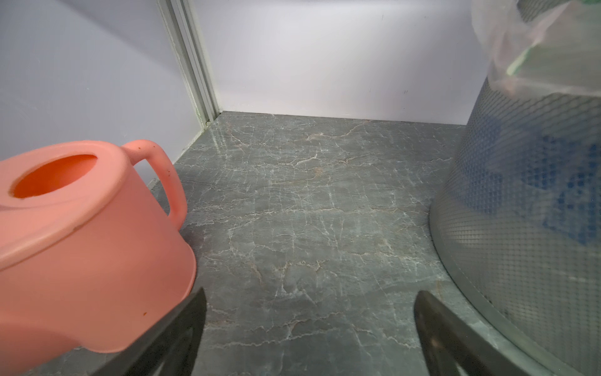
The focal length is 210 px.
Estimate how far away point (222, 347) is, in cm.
16.3
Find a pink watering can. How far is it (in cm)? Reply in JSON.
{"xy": [99, 263], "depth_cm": 11.6}
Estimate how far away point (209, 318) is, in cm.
17.7
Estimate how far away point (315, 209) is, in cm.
25.5
